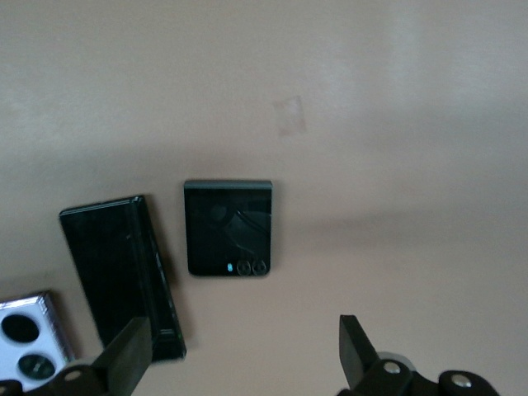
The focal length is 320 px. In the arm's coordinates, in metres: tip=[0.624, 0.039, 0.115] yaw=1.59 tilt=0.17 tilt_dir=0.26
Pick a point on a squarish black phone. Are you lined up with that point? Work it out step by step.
Squarish black phone: pixel (228, 228)
Where the gripper would land: (248, 241)
Error right in the picture ≈ -0.016 m
Error up in the picture ≈ 0.012 m
Picture right, in the arm's axes = (cos(yaw), sin(yaw)) = (cos(1.59), sin(1.59)) = (-0.019, 1.000)
Picture up, in the arm's axes = (-sin(yaw), cos(yaw)) = (-1.000, -0.019)
Move = error right × picture right + error up × picture up = -0.016 × (-0.019, 1.000) + 0.012 × (-1.000, -0.019) = (-0.012, -0.016) m
New position = tip + move = (0.624, 0.039) + (-0.012, -0.016) = (0.612, 0.023) m
Distance to move = √((-0.012)² + (-0.016)²) = 0.02000 m
Lined up (within 0.02 m)? 0.02000 ≥ 0.02, so no
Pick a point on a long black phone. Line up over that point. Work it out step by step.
Long black phone: pixel (120, 276)
Where the gripper would land: (248, 241)
Error right in the picture ≈ -0.112 m
Error up in the picture ≈ -0.028 m
Picture right, in the arm's axes = (cos(yaw), sin(yaw)) = (cos(1.59), sin(1.59)) = (-0.019, 1.000)
Picture up, in the arm's axes = (-sin(yaw), cos(yaw)) = (-1.000, -0.019)
Move = error right × picture right + error up × picture up = -0.112 × (-0.019, 1.000) + (-0.028) × (-1.000, -0.019) = (0.030, -0.111) m
New position = tip + move = (0.624, 0.039) + (0.030, -0.111) = (0.654, -0.072) m
Distance to move = √(0.030² + (-0.111)²) = 0.115 m
Already lined up (within 0.02 m)? 0.115 ≥ 0.02, so no
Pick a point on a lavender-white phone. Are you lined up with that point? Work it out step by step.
Lavender-white phone: pixel (29, 338)
Where the gripper would land: (248, 241)
Error right in the picture ≈ -0.197 m
Error up in the picture ≈ -0.083 m
Picture right, in the arm's axes = (cos(yaw), sin(yaw)) = (cos(1.59), sin(1.59)) = (-0.019, 1.000)
Picture up, in the arm's axes = (-sin(yaw), cos(yaw)) = (-1.000, -0.019)
Move = error right × picture right + error up × picture up = -0.197 × (-0.019, 1.000) + (-0.083) × (-1.000, -0.019) = (0.087, -0.195) m
New position = tip + move = (0.624, 0.039) + (0.087, -0.195) = (0.711, -0.156) m
Distance to move = √(0.087² + (-0.195)²) = 0.214 m
Lined up (within 0.02 m)? 0.214 ≥ 0.02, so no
